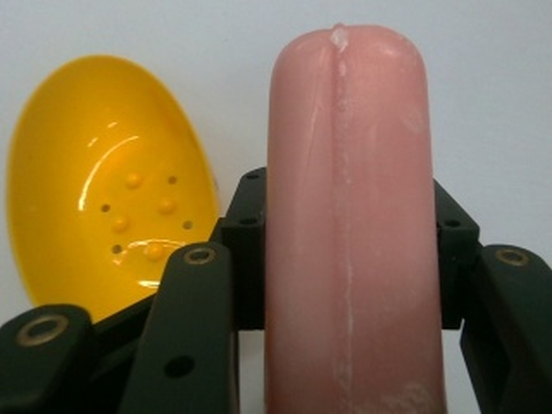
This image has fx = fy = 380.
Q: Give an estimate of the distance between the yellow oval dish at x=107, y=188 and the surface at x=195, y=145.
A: 4.5 centimetres
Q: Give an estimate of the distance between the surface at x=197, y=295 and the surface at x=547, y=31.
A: 28.3 centimetres
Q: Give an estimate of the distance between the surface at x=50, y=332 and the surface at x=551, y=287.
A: 8.6 centimetres
